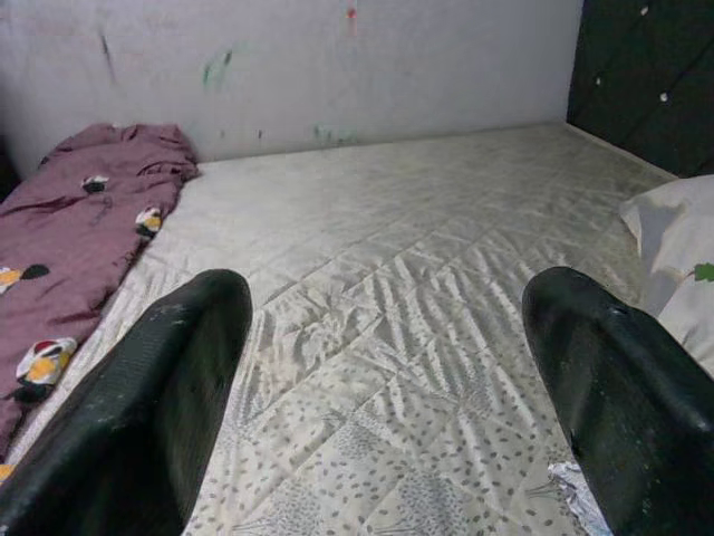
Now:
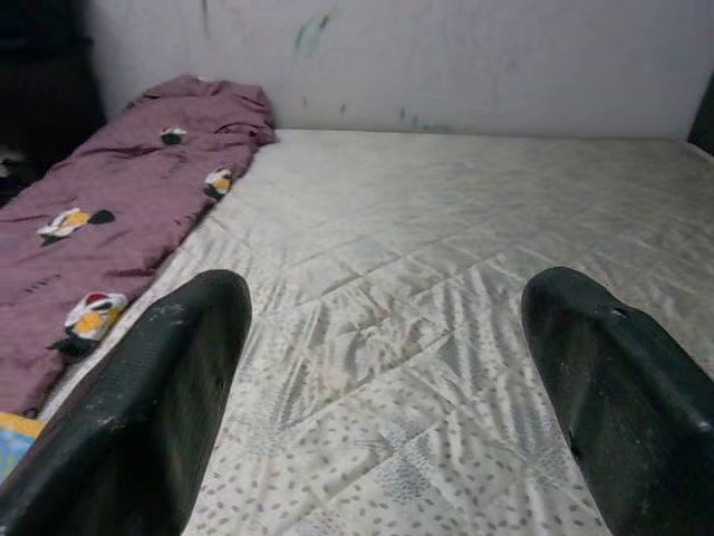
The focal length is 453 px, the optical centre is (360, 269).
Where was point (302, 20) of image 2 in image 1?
[206, 58]
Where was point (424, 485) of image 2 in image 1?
[375, 440]
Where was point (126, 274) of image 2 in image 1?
[70, 318]
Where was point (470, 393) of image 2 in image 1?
[405, 360]
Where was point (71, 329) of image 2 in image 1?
[24, 378]
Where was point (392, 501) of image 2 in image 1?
[349, 459]
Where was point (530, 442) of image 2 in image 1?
[459, 388]
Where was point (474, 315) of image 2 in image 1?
[402, 296]
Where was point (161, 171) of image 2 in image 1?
[88, 219]
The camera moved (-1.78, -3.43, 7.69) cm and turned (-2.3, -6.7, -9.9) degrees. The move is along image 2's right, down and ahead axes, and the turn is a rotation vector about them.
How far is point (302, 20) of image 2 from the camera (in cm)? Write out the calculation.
Same point in image 1: (206, 58)
Lens distortion: small
Without the rotation = (206, 58) rotated by (2.3, 6.7, 9.9) degrees = (300, 23)
Parallax in y = 23 - 20 = 3 px, too small to triangulate
Depth by eye ≈ 128.2 cm
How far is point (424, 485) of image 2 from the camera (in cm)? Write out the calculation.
Same point in image 1: (375, 440)
Lens distortion: small
Without the rotation = (375, 440) rotated by (2.3, 6.7, 9.9) degrees = (400, 425)
Parallax in y = 425 - 485 = -60 px
Pixels from centre = 425 - 269 = 156 px
Depth = (focal length * move down - pixels from centre * move ahead) / parallax = (453 * (-3.43) - 156 * 7.69) / (-60) = (-1553.79 - 1199.64) / (-60) = -2753.43 / (-60) = 45.9 cm
